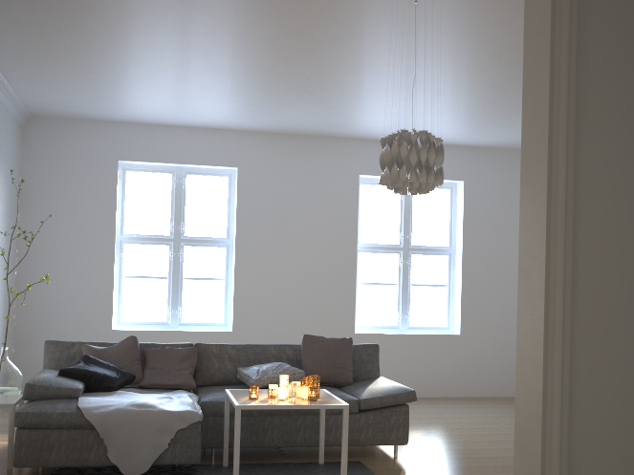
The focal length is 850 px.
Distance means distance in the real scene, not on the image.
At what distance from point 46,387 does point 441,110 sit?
409 centimetres

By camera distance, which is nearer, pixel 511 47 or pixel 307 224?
pixel 511 47

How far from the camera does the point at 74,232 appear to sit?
8.58m

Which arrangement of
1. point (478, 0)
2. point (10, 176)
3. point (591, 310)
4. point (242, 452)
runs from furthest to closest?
point (10, 176) > point (242, 452) > point (478, 0) > point (591, 310)

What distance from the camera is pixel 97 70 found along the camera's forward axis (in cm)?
654

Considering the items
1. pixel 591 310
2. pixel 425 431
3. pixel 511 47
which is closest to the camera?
pixel 591 310

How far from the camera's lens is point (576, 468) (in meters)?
1.87

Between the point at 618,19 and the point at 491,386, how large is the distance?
308 inches

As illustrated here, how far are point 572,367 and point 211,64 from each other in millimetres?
4802

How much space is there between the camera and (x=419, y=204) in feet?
31.4

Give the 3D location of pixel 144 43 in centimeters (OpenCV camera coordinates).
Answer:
(-114, -129, 574)

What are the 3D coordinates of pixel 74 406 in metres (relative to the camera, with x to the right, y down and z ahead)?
(-1.47, 1.03, 5.20)

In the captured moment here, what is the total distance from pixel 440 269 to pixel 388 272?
0.61 metres

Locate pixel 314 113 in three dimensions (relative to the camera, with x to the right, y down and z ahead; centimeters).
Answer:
(-2, -115, 787)

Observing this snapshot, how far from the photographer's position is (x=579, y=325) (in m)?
1.89

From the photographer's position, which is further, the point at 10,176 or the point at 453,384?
the point at 453,384

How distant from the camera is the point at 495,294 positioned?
9.42m

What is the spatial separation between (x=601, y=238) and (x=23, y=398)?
4.36m

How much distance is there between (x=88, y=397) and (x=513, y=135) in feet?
16.8

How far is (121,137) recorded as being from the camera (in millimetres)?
8715

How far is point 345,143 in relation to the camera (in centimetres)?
916

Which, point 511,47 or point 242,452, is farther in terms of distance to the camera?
point 242,452

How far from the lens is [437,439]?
672 centimetres
